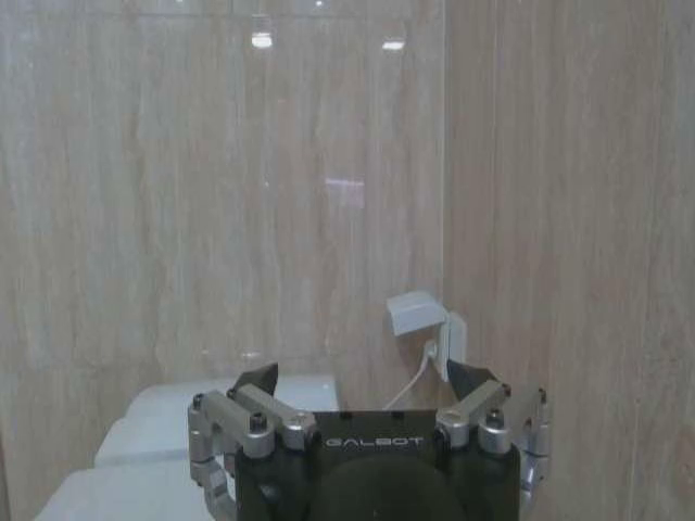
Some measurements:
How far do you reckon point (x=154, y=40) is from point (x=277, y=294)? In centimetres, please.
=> roughly 47.7 cm
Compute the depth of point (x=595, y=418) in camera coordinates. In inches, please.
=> roughly 13.9 in
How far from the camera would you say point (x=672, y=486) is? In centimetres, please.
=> roughly 27.2 cm
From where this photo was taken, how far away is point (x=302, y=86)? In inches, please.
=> roughly 29.5 in
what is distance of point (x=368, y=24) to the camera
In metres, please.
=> roughly 0.750 m
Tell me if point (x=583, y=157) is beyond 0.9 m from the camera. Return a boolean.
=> false
